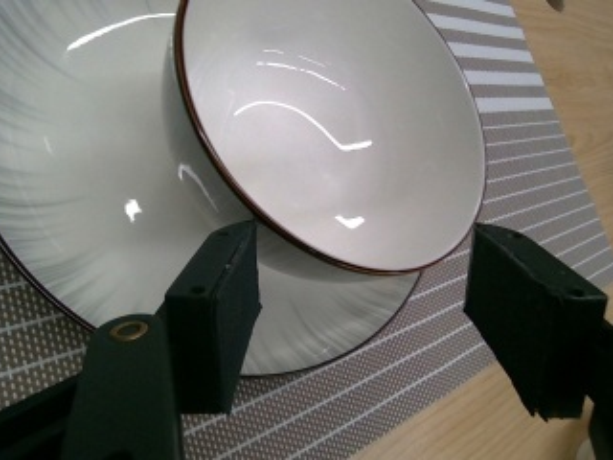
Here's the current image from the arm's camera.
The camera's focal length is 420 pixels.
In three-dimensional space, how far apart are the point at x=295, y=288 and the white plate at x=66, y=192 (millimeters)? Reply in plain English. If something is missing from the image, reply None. Taking depth into account, the point at x=295, y=288 and the white plate at x=66, y=192 are 90 mm apart.
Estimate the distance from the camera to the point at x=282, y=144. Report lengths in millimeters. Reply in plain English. Measured from the camera, the point at x=282, y=144 is 188 mm away.
